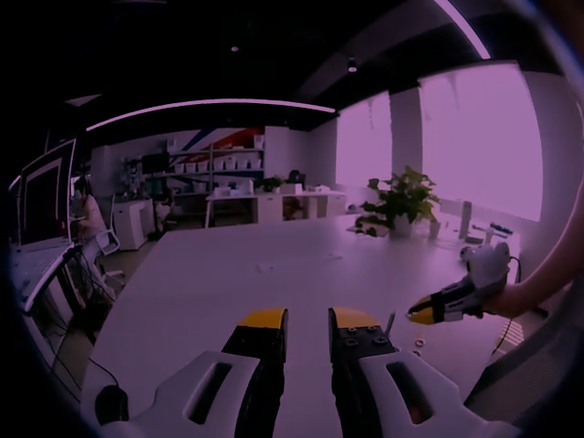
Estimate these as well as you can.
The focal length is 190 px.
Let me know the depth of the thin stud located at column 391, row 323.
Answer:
0.28 meters.
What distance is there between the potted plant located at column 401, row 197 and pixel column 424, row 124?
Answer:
2.30 meters.
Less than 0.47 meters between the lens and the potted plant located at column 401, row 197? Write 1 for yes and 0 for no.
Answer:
0
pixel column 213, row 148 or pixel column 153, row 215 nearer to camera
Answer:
Pixel column 153, row 215.
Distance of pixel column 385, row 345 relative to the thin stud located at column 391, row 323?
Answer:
0.27 meters.
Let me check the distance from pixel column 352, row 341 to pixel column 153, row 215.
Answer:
4.68 meters.
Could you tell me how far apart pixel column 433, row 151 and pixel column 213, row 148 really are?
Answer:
5.69 meters.
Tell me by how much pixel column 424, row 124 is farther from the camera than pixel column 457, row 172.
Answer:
0.33 meters.
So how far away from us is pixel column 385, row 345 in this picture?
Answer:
0.06 meters.
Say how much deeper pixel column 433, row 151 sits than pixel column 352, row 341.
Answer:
2.09 meters.
